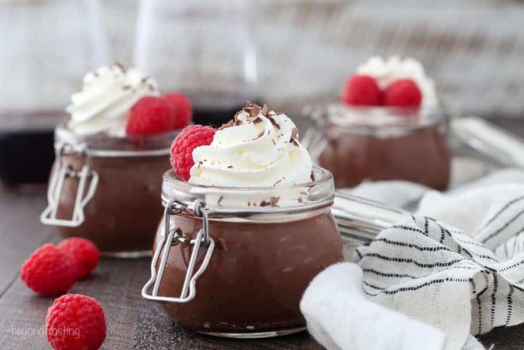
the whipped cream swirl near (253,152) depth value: 45.4 cm
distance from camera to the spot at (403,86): 65.5 cm
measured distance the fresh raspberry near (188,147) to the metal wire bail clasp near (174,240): 4.2 cm
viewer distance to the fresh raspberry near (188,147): 46.1 cm
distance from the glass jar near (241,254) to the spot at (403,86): 25.5 cm
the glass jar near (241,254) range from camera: 43.4 cm
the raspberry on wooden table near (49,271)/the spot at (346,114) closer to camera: The raspberry on wooden table near (49,271)
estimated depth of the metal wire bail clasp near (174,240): 44.5 cm
